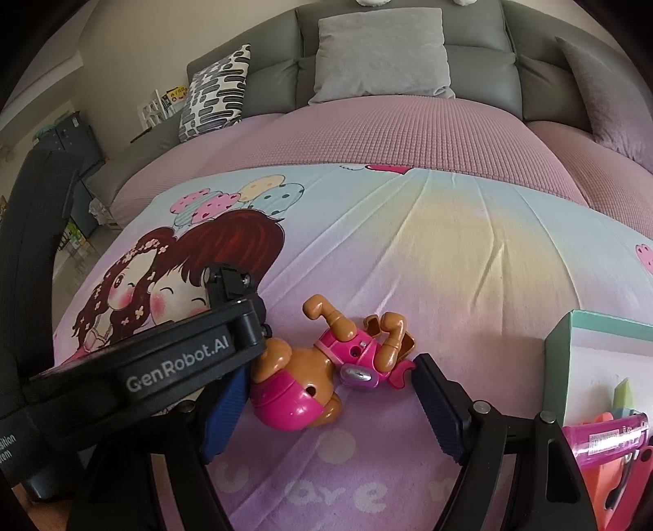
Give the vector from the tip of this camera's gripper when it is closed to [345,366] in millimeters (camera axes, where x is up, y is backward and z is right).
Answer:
(4, 28, 5)

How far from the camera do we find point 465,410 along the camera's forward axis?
0.068m

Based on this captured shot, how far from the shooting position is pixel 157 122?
1.144 meters

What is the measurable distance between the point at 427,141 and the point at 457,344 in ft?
0.968

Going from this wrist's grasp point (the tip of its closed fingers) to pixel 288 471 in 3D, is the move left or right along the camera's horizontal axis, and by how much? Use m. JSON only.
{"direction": "left", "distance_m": 0.022}

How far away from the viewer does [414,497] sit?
0.079 m

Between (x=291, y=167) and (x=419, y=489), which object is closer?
(x=419, y=489)

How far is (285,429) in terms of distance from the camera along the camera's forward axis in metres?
0.094

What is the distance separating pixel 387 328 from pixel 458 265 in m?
0.074

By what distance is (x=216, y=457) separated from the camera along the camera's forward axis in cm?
10.7

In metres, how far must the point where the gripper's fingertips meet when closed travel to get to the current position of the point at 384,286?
0.053

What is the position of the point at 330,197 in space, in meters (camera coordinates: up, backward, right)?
(0.084, -0.221, 0.000)

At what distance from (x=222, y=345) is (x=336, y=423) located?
0.070m

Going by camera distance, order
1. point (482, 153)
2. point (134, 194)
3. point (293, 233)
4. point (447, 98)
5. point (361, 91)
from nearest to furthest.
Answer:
1. point (293, 233)
2. point (482, 153)
3. point (447, 98)
4. point (361, 91)
5. point (134, 194)

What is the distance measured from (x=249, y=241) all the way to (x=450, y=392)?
0.187 meters

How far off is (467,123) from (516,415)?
44.6 cm

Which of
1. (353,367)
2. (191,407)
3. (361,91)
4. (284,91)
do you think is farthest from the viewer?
(284,91)

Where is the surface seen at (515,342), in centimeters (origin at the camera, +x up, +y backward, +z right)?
(-2.9, -10.9, 10.1)

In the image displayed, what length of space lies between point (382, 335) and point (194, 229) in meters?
0.231

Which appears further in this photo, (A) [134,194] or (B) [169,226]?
(A) [134,194]

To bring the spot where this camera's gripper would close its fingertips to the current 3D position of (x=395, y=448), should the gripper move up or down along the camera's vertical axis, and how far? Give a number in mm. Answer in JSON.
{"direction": "down", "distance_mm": 38}

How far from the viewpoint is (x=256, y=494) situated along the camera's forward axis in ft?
0.301

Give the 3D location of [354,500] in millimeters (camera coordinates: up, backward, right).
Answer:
(-97, -85, 11)

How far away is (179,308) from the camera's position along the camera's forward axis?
179 millimetres

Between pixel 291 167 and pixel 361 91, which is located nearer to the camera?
pixel 291 167

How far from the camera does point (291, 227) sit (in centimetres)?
20.3

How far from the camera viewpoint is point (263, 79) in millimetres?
707
